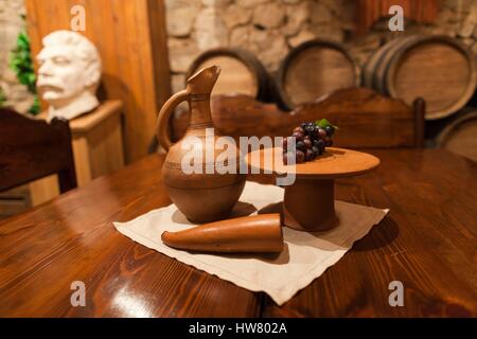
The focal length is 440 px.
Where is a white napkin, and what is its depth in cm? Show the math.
Position in the image: (262, 267)
Edges: (116, 227), (364, 235)
Span in the image = sqrt((364 - 116)^2 + (235 - 227)^2) = 248 px
True span ≈ 43.5 cm
Distance from the camera = focal length * true span / span in the image = 440 * 43.5 / 248 = 77.2 cm
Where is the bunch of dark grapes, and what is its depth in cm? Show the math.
Position in the image: (308, 141)
Edges: (283, 158), (332, 125)
Span in the image = sqrt((332 - 283)^2 + (158 - 125)^2) = 59 px
True span ≈ 11.5 cm
Distance from the camera = focal length * true span / span in the image = 440 * 11.5 / 59 = 85.8 cm
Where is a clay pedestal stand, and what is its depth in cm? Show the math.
Position in the image: (314, 184)
Edges: (284, 197), (378, 159)
Span in the image = sqrt((378 - 284)^2 + (197 - 159)^2) = 101 px
True span ≈ 19.4 cm
Distance from the camera = focal length * true span / span in the image = 440 * 19.4 / 101 = 84.5 cm
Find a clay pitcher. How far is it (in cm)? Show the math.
Position in the image: (199, 156)
Edges: (190, 77), (208, 221)
Span in the image = sqrt((208 - 190)^2 + (221 - 77)^2) = 145 px
True span ≈ 28.7 cm
Distance from the camera = focal length * true span / span in the image = 440 * 28.7 / 145 = 87.1 cm
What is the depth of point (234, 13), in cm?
238.7
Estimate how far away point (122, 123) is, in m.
2.458
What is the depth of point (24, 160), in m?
1.297
